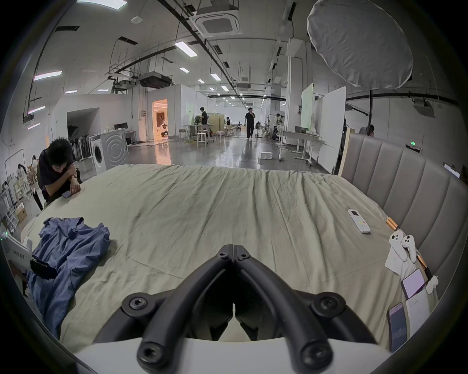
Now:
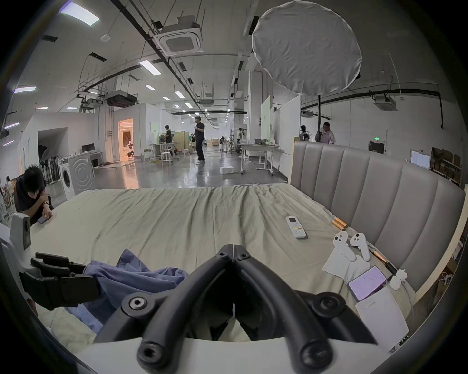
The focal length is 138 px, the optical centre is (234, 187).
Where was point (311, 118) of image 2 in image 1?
[350, 111]
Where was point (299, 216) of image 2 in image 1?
[358, 210]
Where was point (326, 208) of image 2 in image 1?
[380, 207]
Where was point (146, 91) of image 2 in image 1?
[180, 73]
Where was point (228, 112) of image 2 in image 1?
[264, 97]
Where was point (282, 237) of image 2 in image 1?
[350, 230]
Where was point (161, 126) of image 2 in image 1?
[196, 107]
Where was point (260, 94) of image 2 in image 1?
[300, 81]
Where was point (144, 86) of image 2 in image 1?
[178, 68]
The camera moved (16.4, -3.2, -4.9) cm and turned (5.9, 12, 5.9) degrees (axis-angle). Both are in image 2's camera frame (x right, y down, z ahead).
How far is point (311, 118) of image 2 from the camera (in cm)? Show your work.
Same point in image 1: (350, 111)
Lens distortion: too large to triangulate
Depth by eye ≈ 739.8 cm
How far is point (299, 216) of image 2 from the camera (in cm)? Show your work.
Same point in image 1: (358, 210)
Lens distortion: too large to triangulate
Depth by eye ≈ 60.7 cm
